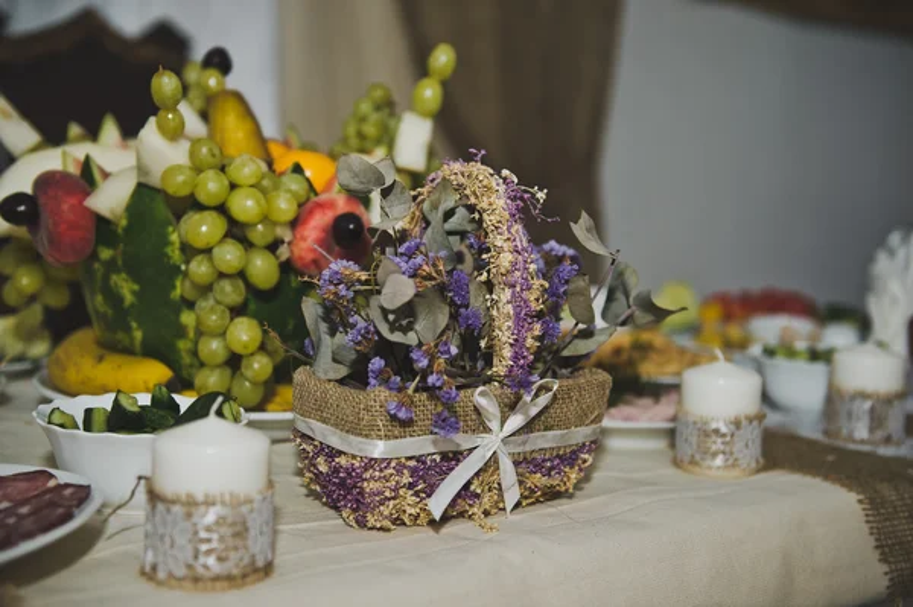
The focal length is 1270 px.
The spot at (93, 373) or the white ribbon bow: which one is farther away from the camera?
The spot at (93, 373)

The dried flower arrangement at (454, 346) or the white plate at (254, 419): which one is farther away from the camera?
The white plate

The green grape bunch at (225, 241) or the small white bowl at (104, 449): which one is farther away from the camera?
The green grape bunch

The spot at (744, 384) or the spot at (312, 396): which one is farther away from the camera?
The spot at (744, 384)

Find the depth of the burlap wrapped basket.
812 millimeters

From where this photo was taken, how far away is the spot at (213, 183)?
927 millimeters

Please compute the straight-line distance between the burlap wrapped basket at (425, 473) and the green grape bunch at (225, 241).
250 millimeters

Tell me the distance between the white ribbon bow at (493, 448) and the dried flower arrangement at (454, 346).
72 millimeters

